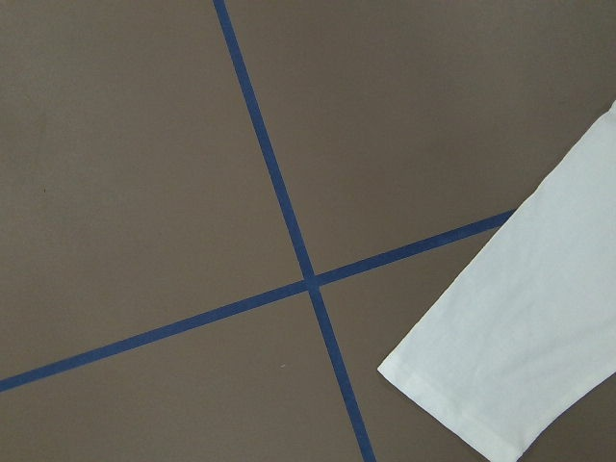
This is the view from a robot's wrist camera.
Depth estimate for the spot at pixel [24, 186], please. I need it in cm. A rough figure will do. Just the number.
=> 41
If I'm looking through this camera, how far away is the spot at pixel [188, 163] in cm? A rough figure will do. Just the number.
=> 40
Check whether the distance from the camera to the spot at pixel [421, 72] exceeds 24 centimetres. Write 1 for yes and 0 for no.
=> 1
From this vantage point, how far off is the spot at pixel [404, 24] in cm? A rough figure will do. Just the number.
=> 40
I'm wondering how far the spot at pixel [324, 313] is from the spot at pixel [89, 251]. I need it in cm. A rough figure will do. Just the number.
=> 22
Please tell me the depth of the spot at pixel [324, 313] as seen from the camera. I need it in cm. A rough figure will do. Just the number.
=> 38
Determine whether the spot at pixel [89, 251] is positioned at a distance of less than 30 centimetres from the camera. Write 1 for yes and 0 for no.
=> 0
